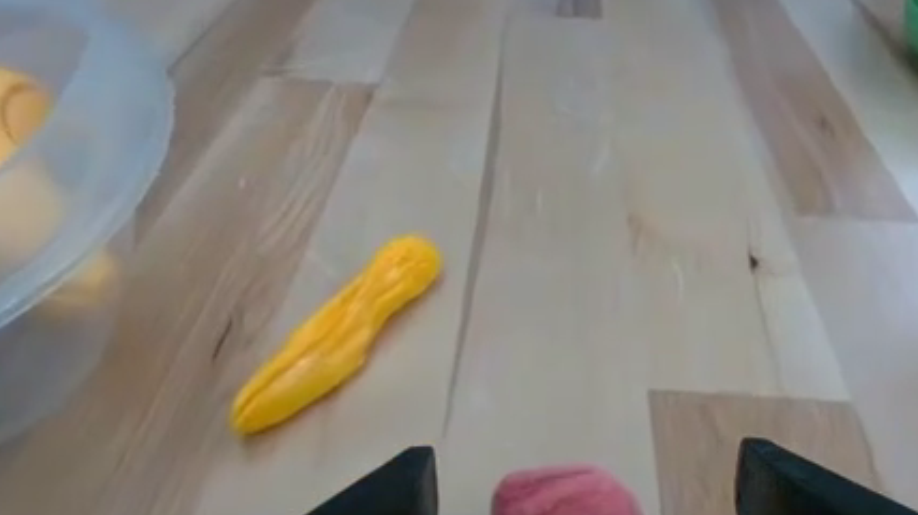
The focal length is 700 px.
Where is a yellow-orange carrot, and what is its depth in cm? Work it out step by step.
Position in the image: (337, 329)
Edges: (311, 313), (364, 366)
Size in the image = sqrt((364 - 311)^2 + (366 - 313)^2) = 75 px
Physical size: about 1.7 cm
Depth = focal length * physical size / size in the image = 700 * 1.7 / 75 = 15.9 cm
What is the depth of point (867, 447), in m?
0.150
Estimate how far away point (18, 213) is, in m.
0.113
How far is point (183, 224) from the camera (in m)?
0.194
